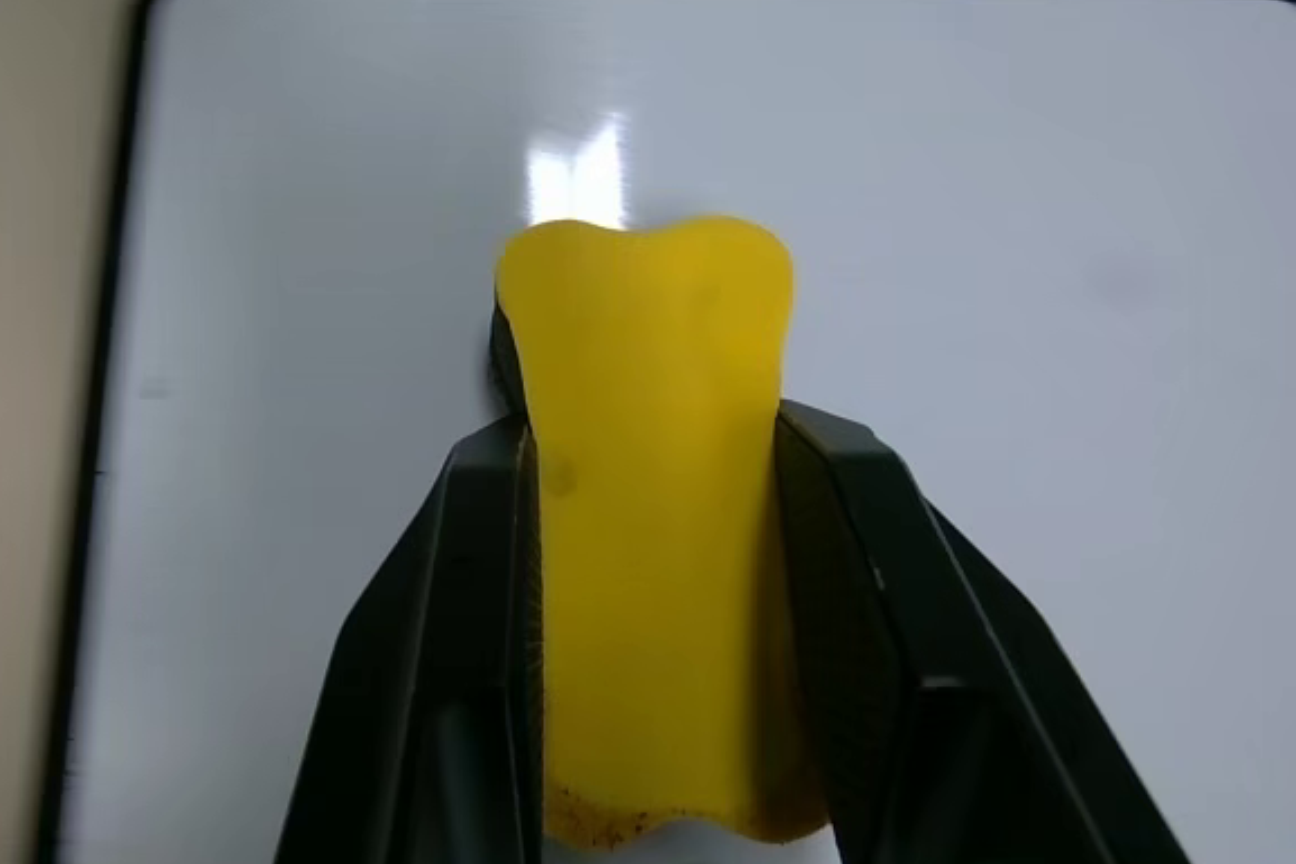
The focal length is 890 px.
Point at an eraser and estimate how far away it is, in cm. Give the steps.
Location: (650, 544)
Edges: (642, 233), (677, 817)
Apparent size = √((677 - 642)² + (817 - 233)²) = 585 px
True size ≈ 6.2 cm
Distance = focal length · true size / apparent size = 890 · 6.2 / 585 = 9.4 cm
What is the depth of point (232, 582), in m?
0.113
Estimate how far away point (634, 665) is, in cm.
8.6
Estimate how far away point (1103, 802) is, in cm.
5.6
